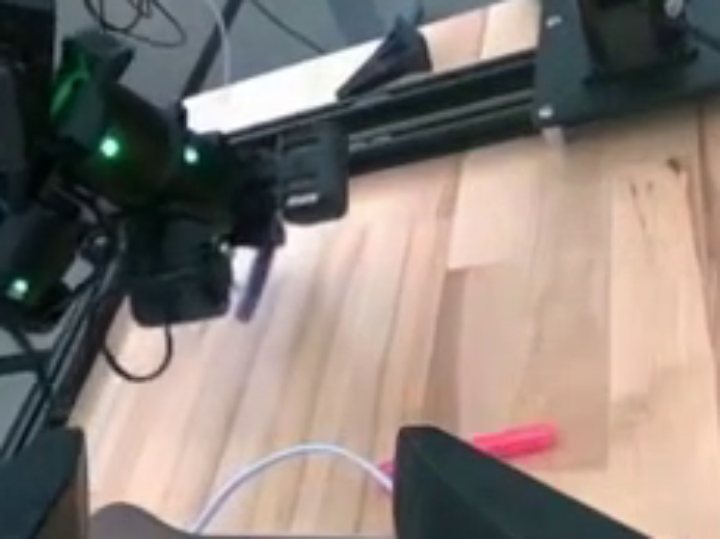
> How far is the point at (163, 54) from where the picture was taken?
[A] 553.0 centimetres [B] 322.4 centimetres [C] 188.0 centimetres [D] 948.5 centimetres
[B] 322.4 centimetres
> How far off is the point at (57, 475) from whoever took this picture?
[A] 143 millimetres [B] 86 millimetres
[B] 86 millimetres
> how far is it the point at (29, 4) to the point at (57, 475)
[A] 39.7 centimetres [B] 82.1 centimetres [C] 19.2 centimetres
[A] 39.7 centimetres
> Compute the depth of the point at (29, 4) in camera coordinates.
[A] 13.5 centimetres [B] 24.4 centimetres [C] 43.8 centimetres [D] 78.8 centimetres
[C] 43.8 centimetres
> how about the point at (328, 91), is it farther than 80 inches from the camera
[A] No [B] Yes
[A] No
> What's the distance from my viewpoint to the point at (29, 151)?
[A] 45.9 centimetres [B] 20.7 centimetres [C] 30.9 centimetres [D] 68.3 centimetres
[A] 45.9 centimetres
